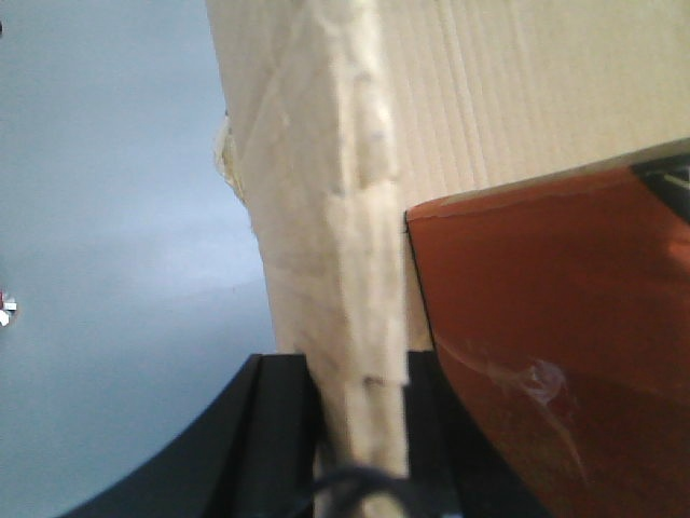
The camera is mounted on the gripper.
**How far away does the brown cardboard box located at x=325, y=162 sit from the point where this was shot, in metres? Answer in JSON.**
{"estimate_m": 0.079}

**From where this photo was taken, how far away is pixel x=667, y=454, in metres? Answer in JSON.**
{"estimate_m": 0.119}

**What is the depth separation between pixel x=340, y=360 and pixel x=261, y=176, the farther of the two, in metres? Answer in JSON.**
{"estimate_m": 0.051}

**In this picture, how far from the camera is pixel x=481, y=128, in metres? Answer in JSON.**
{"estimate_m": 0.261}

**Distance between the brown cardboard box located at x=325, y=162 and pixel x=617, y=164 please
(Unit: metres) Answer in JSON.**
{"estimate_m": 0.067}

